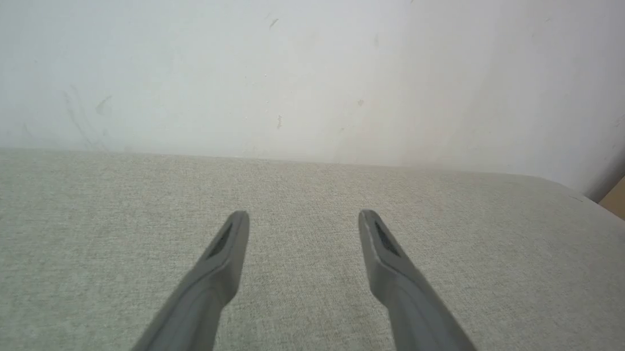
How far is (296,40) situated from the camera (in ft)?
1.21

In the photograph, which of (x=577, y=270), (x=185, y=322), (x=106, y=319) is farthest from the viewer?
(x=577, y=270)

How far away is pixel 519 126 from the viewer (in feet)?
1.92

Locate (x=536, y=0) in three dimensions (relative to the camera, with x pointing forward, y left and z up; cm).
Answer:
(43.0, -36.0, 28.1)

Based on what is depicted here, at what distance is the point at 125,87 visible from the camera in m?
0.34

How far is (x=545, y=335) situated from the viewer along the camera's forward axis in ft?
0.52

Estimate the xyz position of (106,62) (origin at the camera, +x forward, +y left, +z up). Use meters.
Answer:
(0.323, 0.241, 0.132)

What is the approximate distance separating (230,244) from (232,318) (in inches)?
2.77

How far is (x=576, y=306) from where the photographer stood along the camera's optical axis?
0.18m

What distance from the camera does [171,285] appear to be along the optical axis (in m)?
0.14

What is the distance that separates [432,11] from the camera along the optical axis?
396 mm

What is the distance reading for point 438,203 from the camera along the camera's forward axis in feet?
0.88

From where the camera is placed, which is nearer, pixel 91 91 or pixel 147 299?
pixel 147 299

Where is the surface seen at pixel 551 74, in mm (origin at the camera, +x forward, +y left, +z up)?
(528, -467, 198)

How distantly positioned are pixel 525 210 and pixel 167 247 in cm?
34.0

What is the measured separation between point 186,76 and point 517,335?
0.41 m

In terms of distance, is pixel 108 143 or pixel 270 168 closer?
pixel 270 168

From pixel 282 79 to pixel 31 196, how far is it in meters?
0.30

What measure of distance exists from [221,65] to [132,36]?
0.10 metres

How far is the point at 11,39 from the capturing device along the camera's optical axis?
0.28 meters

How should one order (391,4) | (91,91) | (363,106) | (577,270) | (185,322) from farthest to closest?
(363,106)
(391,4)
(91,91)
(577,270)
(185,322)

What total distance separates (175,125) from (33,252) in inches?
10.62

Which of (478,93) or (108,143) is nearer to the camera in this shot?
(108,143)
